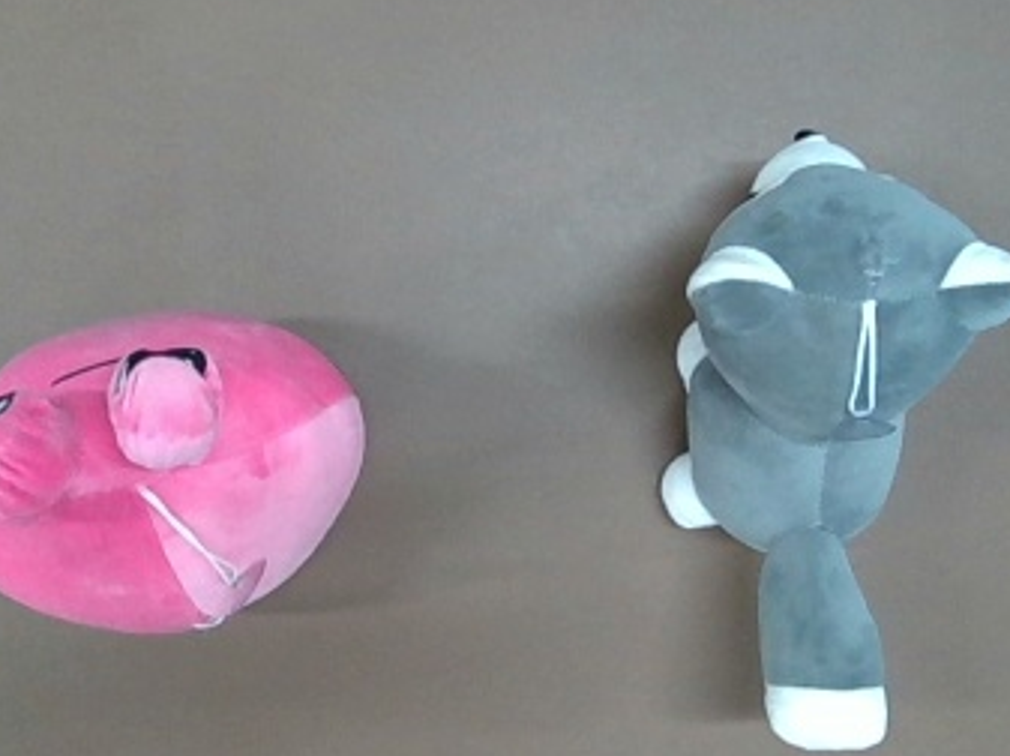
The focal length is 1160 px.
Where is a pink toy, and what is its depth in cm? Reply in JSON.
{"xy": [157, 475], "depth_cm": 45.8}
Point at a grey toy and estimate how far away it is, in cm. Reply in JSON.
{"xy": [831, 415], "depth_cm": 47.6}
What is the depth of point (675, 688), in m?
0.620
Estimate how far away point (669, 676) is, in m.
0.619
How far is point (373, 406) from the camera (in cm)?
61.1
